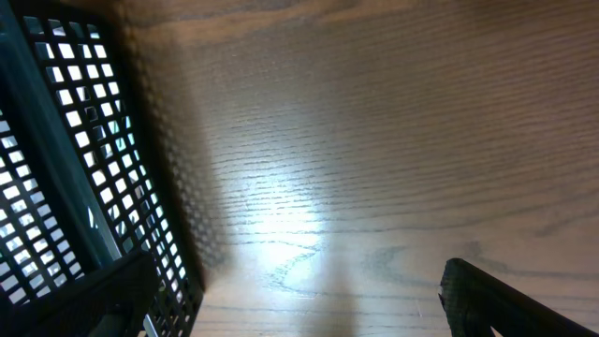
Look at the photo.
[request] Determine whether point (337, 229) is positioned at a distance of less than 160mm from the camera. Reply YES or NO.
[reply] NO
[request] How far back from the lens is point (414, 271)?
[reply] 262mm
[request] How much distance separates the camera from point (336, 198)?
[reply] 246mm
[request] From this vantage point, how far off is point (214, 86)?
[reply] 225mm
